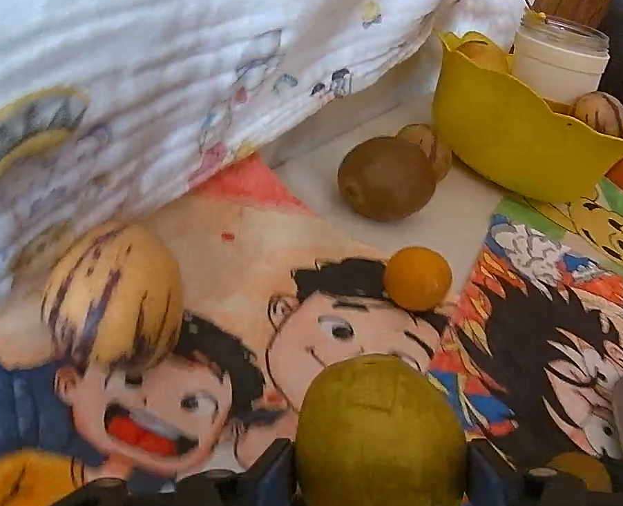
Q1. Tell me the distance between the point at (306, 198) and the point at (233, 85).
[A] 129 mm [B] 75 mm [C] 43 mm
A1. A

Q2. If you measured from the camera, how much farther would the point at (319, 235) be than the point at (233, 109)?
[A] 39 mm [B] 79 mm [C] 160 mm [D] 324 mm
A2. B

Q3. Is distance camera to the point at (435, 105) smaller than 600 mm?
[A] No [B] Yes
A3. B

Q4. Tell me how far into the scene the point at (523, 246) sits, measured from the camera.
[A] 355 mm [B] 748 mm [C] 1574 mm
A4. A

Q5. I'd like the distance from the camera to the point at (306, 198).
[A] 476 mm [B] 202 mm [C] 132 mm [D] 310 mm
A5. D

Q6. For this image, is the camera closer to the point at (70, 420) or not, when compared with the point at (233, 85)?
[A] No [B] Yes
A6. B

